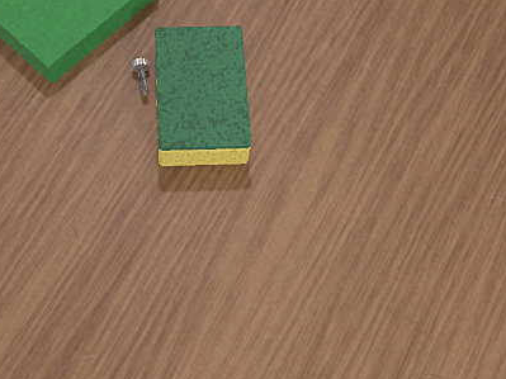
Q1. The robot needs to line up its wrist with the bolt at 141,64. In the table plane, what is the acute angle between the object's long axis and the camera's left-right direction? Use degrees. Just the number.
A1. 79

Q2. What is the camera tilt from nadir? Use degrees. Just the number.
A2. 24

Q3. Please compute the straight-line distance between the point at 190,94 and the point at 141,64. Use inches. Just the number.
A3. 2

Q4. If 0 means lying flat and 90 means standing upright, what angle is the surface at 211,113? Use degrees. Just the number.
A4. 0

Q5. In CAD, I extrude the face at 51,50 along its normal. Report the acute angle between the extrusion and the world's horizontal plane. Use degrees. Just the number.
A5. 90

